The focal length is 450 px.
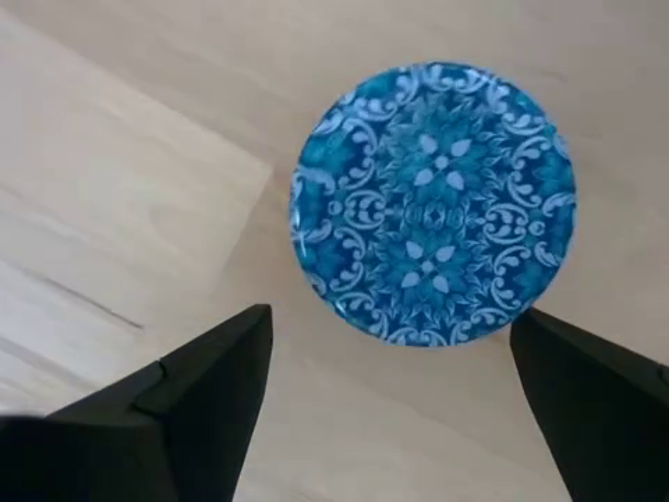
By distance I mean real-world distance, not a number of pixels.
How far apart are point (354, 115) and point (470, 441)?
118 mm

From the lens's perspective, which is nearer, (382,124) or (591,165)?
(382,124)

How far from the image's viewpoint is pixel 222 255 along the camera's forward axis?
0.452ft

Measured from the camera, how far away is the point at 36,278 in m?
0.144

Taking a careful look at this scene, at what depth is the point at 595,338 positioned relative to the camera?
84 millimetres

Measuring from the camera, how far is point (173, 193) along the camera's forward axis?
5.29 inches

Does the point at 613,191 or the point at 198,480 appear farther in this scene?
the point at 613,191

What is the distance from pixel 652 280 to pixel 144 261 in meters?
0.152

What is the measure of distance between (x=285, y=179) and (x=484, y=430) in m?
0.102

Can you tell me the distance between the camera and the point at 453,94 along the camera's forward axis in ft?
0.243

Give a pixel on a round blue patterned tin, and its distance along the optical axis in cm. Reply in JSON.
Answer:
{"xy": [434, 202], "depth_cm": 7.9}

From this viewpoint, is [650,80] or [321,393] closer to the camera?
[650,80]

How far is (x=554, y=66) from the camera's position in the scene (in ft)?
0.386

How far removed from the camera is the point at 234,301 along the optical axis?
0.141 meters

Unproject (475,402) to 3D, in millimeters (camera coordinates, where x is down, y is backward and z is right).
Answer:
(48, -143, 45)

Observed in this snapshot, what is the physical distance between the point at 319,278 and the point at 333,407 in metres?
0.080

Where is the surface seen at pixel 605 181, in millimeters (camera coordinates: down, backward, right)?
(-19, -124, 76)

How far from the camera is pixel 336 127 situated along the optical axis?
0.252 feet
